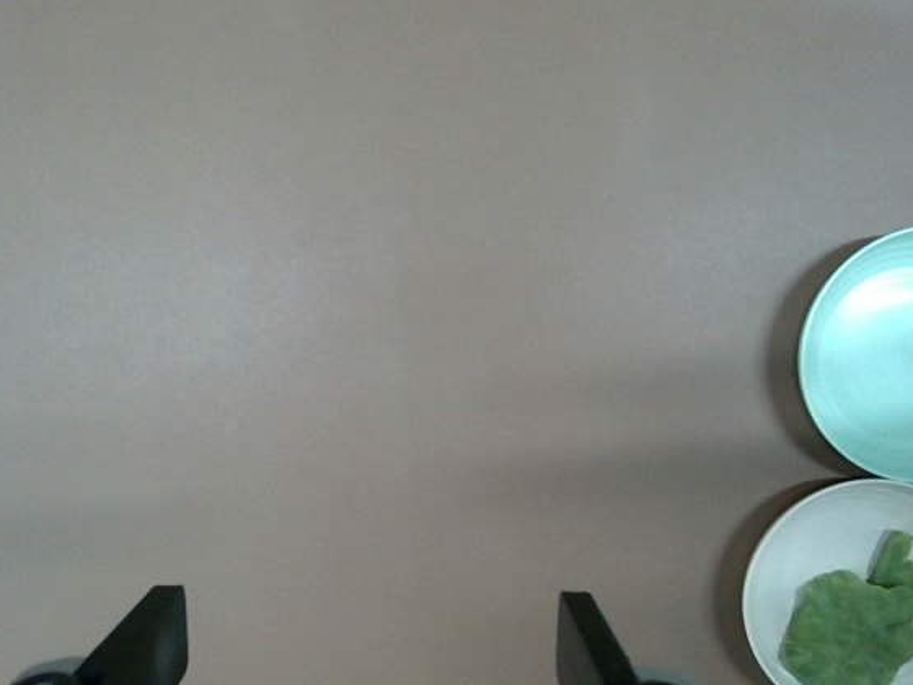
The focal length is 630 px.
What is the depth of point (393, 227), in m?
0.502
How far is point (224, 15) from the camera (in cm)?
49.2
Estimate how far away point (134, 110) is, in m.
0.499
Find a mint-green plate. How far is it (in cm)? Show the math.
Pixel: (866, 331)
Edge pixels: (864, 247), (864, 468)
Size in pixels = 468 - 247 = 221 px
True size: about 17.0 cm
Distance from the camera = focal length * true size / size in pixels = 630 * 17.0 / 221 = 48.5 cm
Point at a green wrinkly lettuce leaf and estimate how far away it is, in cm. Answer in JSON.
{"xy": [851, 636], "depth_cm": 50.8}
